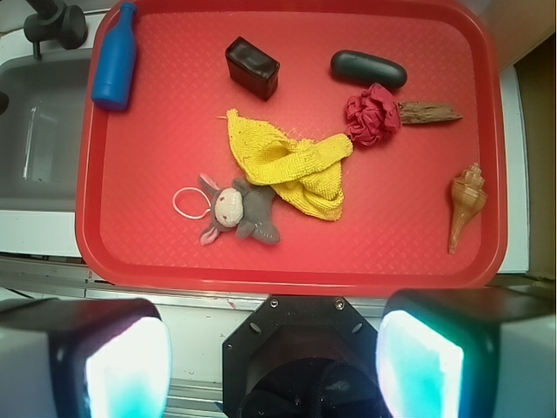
### 7 inches — is the black box near x=251, y=67 closer than that to the camera?
no

### Next: depth of the spot at pixel x=162, y=84 minus depth of the crumpled yellow knitted cloth near x=291, y=165. Measure in inches. Digits only.
2.3

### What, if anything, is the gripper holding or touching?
The gripper does not appear to be holding anything.

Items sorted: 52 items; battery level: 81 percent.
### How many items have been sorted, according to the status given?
According to the status, 52 items have been sorted.

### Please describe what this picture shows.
The picture shows an overhead view of a red tray beside a sink, holding an assortment of small objects, with parts of a gripper visible at the bottom edge.

### distance from camera to the red tray near x=287, y=253, in inches? Digits only.
11.2

